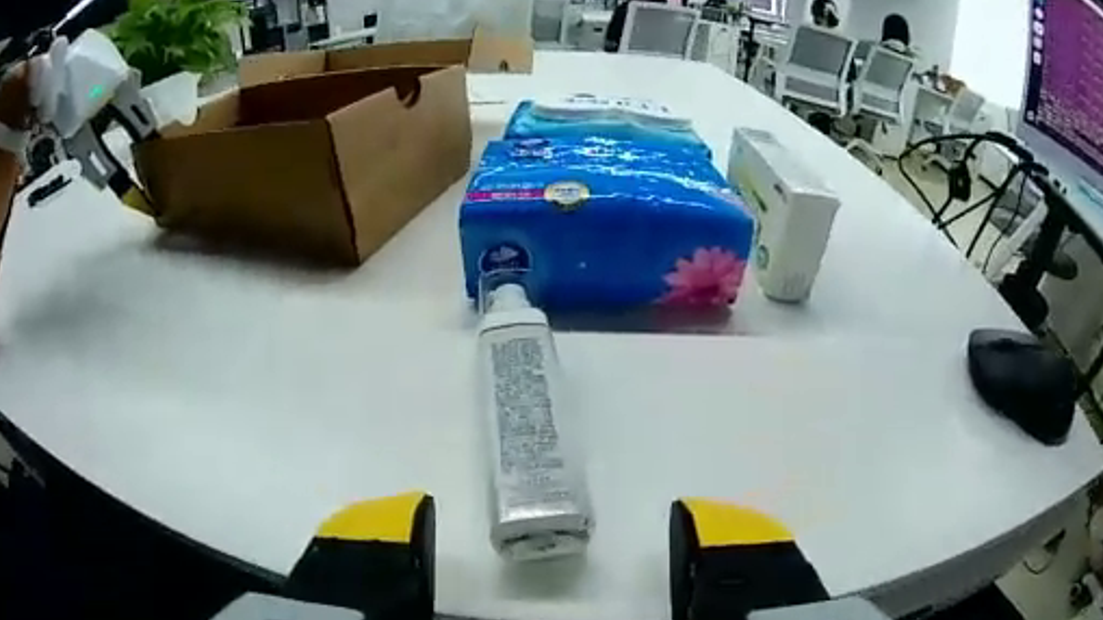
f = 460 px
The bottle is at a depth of 12.7 cm.
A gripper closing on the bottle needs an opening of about 2.6 cm.
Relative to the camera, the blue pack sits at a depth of 19.3 cm.
